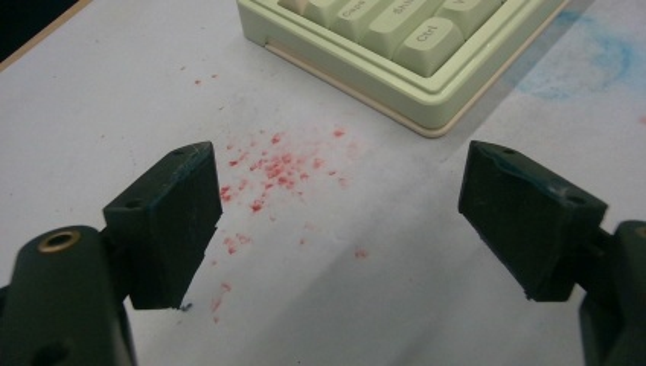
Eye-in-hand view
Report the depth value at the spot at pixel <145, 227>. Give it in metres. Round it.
0.07 m
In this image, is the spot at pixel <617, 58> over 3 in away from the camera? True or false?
true
